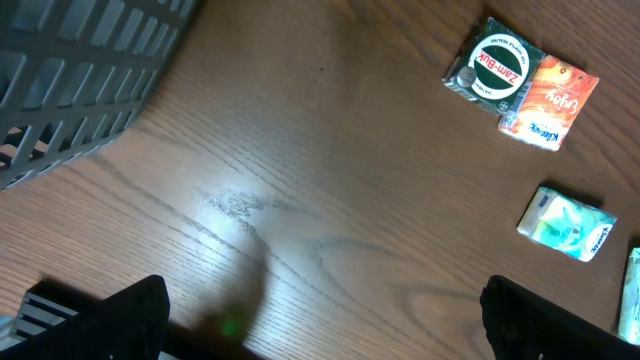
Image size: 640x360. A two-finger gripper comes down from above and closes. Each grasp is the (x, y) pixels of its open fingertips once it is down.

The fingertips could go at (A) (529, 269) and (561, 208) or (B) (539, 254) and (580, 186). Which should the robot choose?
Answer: B

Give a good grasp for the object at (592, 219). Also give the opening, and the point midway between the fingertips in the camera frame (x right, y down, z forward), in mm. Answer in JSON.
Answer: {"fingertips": [[540, 251], [576, 189]], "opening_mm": 74, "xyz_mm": [250, 42, 340]}

